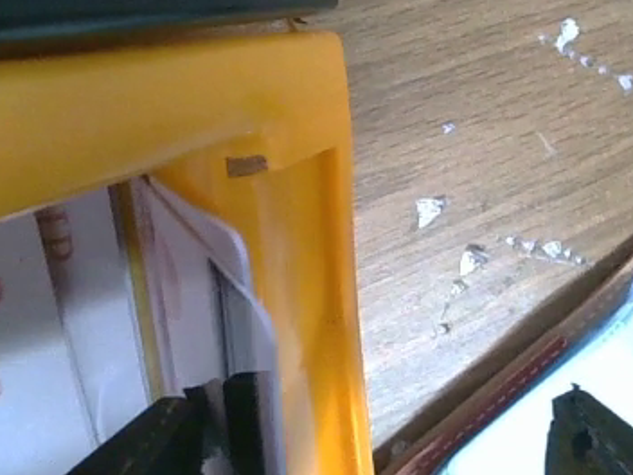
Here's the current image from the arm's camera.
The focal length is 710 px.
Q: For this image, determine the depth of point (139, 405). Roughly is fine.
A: 5 in
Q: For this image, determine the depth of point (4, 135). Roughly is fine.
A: 2 in
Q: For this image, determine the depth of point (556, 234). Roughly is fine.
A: 6 in
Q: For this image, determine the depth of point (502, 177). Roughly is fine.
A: 6 in
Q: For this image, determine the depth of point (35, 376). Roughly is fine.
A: 5 in
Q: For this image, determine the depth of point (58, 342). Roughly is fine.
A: 5 in
